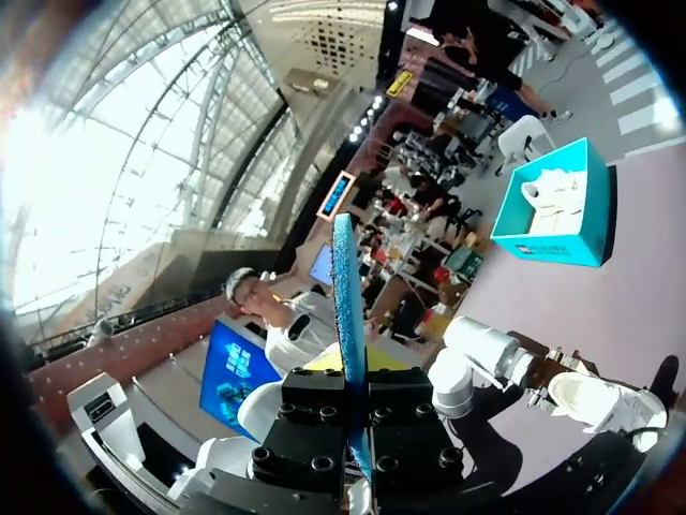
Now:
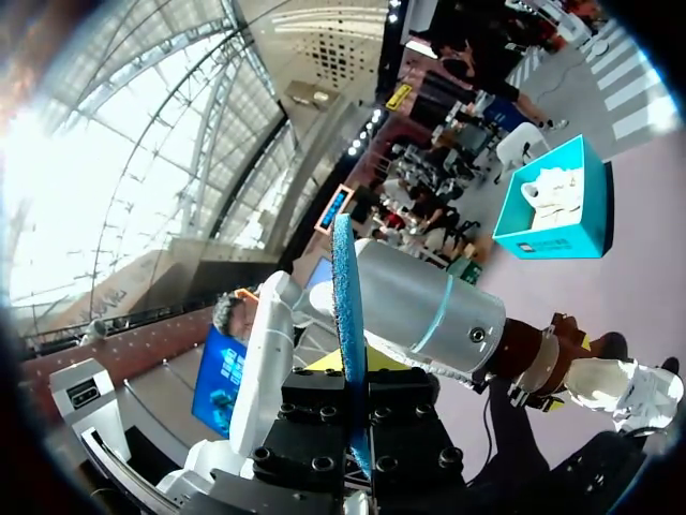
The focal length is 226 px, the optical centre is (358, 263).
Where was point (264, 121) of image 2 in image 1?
[263, 110]
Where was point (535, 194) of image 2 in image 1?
[535, 194]
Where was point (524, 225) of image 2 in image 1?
[524, 224]
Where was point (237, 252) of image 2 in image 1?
[239, 241]
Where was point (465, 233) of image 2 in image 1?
[467, 221]
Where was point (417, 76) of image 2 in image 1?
[418, 63]
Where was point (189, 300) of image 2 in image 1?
[193, 292]
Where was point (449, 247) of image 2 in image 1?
[451, 235]
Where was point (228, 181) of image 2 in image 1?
[229, 171]
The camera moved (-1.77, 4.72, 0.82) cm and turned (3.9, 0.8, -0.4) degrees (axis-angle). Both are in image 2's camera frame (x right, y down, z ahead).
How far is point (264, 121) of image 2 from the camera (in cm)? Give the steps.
Same point in image 1: (263, 110)
Lens distortion: too large to triangulate
Depth ≈ 455.1 cm
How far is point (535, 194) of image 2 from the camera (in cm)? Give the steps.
Same point in image 1: (535, 194)
Lens distortion: too large to triangulate
Depth ≈ 55.2 cm
